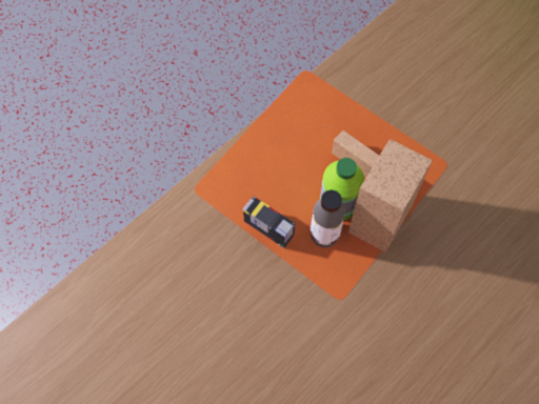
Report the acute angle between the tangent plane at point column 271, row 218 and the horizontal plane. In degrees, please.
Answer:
1
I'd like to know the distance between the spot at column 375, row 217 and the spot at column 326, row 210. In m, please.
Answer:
0.08
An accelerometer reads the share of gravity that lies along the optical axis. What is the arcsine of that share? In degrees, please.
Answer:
66
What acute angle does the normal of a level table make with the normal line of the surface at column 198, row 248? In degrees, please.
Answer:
0
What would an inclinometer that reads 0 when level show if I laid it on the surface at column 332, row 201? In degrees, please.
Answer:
1
